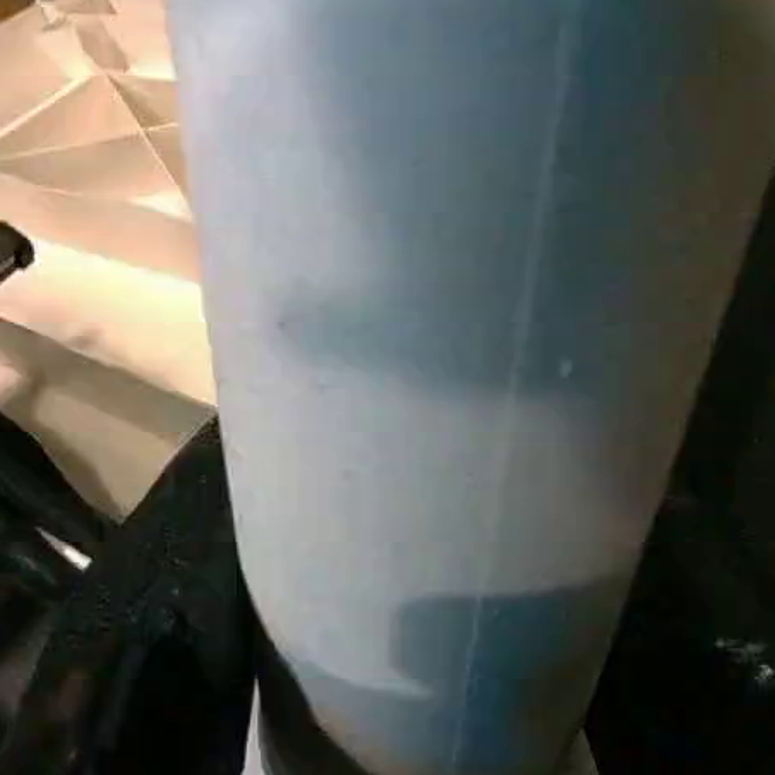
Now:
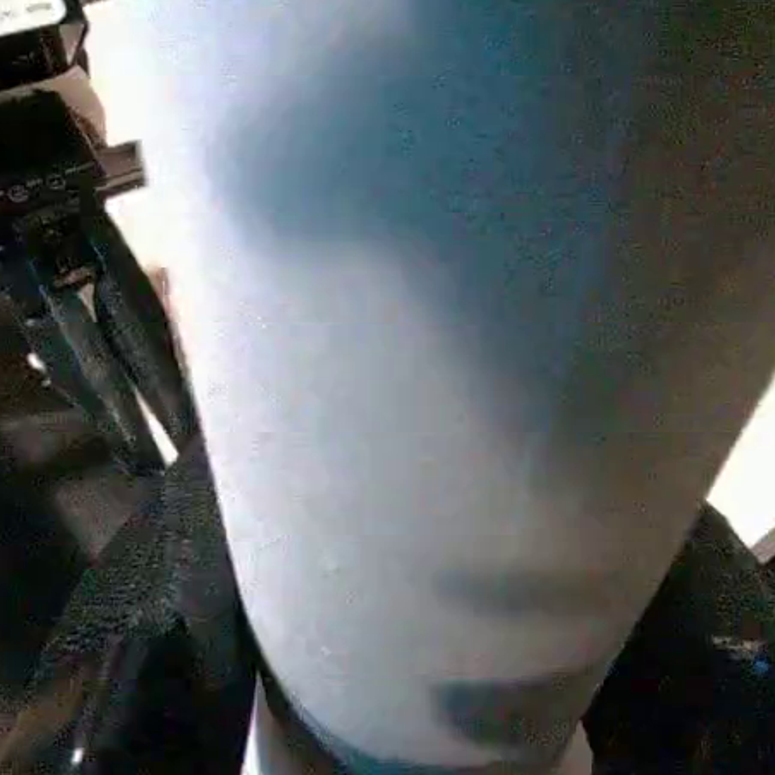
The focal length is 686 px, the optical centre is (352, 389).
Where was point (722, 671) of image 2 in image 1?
on the gripper
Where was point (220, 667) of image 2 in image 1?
on the gripper
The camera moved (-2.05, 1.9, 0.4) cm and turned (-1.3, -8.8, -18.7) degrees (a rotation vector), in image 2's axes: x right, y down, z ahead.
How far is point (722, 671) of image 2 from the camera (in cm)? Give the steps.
Same point in image 1: it moves with the camera, so can't triangulate
Depth by eye ≈ 6.5 cm
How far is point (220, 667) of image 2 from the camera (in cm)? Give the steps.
Same point in image 1: it moves with the camera, so can't triangulate
Depth by eye ≈ 7.2 cm
